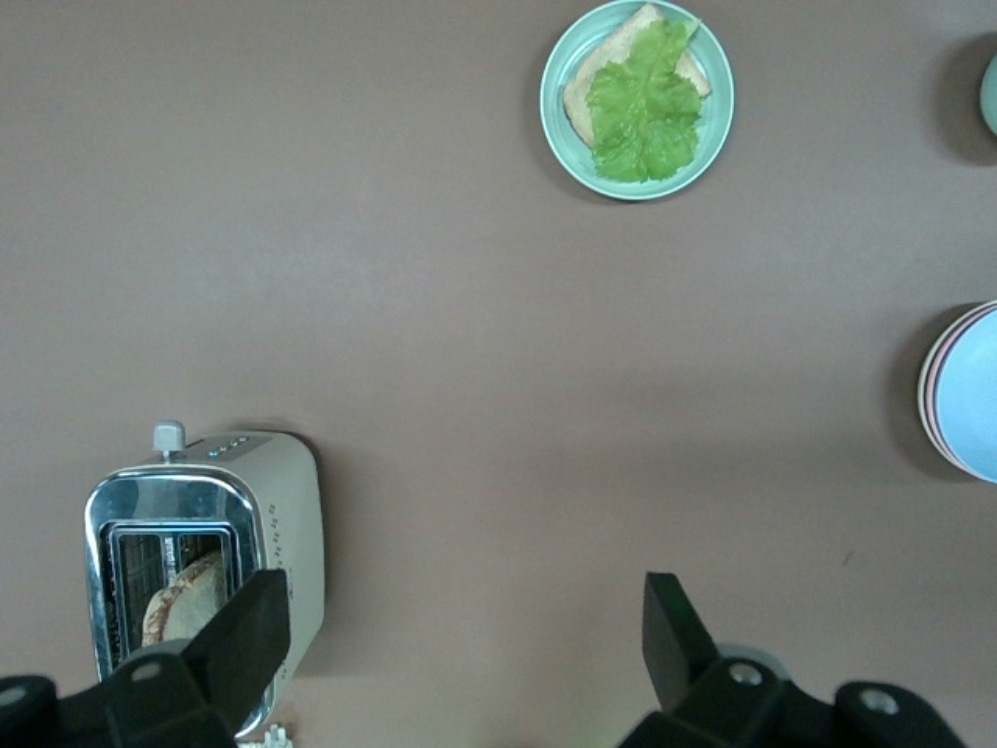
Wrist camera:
Prompt: Is the toaster located at (223, 507) right of the gripper or left of it?
Response: left

